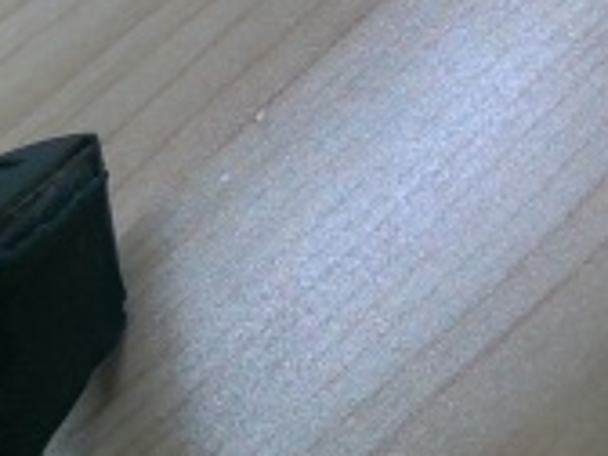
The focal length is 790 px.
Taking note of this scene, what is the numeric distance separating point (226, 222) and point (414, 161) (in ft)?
0.086

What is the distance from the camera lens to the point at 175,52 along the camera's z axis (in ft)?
0.380

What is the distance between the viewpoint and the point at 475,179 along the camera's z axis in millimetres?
103

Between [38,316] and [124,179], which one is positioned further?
[124,179]

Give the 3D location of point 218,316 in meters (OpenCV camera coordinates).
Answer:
(-0.010, 0.011, 0.101)

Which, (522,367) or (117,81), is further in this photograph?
(117,81)

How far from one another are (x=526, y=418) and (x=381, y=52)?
54mm

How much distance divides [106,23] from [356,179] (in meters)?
0.045

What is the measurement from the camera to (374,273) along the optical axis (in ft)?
0.330

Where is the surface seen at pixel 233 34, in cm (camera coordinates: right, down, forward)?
(-1.0, -2.8, 11.6)

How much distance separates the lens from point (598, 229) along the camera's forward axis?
98mm

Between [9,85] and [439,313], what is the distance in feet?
0.225

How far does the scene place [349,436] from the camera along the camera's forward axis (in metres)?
0.094

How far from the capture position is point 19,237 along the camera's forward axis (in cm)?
7.5

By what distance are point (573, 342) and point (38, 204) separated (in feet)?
0.204

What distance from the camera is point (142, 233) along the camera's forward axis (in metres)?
0.106

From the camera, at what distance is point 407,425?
0.306 feet

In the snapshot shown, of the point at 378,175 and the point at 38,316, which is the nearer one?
the point at 38,316

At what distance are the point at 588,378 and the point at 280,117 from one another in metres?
0.053

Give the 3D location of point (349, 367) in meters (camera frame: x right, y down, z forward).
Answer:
(0.006, 0.017, 0.097)

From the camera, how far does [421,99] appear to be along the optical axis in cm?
10.8
